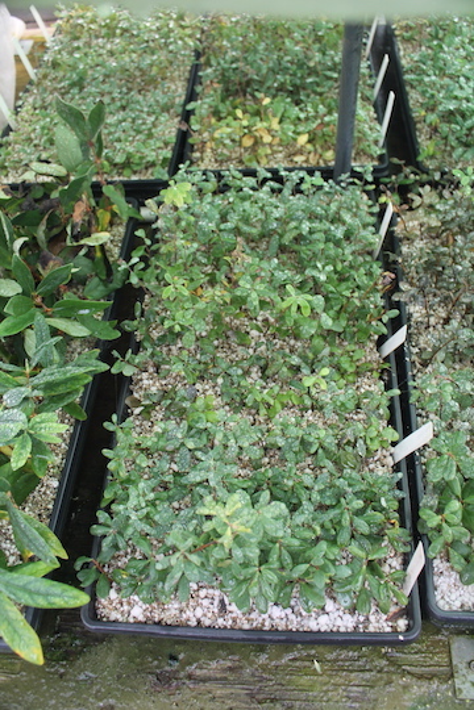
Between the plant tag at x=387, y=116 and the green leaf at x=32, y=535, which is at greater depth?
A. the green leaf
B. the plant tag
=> B
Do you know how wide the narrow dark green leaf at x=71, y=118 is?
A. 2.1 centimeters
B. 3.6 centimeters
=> A
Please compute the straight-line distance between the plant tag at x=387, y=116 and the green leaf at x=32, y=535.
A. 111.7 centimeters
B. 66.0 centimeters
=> B
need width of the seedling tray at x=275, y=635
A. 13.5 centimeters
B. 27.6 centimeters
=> B
